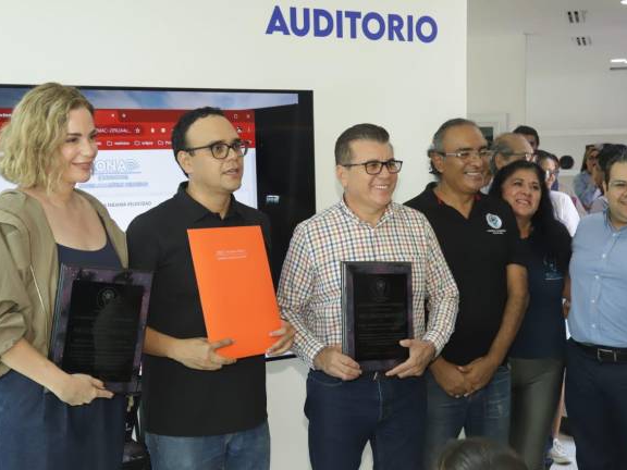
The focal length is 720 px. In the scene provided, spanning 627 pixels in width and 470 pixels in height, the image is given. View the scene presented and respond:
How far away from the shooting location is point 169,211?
237cm

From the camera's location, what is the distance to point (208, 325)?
227 cm

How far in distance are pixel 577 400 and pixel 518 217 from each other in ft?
2.81

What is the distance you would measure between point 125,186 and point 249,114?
0.63 metres

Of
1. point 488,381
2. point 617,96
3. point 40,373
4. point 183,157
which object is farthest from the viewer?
point 617,96

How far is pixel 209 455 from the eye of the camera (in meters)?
2.36

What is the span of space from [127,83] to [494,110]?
21.8 feet

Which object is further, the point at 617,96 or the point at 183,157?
the point at 617,96

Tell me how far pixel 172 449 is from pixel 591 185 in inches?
232

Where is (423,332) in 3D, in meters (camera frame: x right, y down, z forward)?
(0.43, 0.38, 2.77)

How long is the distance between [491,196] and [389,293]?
0.93 metres

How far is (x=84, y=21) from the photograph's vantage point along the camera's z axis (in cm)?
304

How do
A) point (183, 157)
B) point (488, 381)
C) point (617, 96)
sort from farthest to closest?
point (617, 96), point (488, 381), point (183, 157)

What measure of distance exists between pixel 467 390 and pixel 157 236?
4.66ft

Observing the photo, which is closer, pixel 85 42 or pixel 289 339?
pixel 289 339

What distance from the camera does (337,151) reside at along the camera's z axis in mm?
2713

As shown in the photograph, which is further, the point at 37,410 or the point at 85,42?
the point at 85,42

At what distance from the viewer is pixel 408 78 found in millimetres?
3669

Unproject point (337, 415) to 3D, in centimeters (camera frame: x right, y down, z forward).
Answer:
(9, 65, 262)

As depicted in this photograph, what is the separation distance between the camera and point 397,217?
2.74 metres

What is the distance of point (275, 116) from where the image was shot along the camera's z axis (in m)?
3.31

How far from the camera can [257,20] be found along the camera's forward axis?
334cm

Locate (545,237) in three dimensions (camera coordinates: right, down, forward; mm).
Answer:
(1051, 12, 3235)
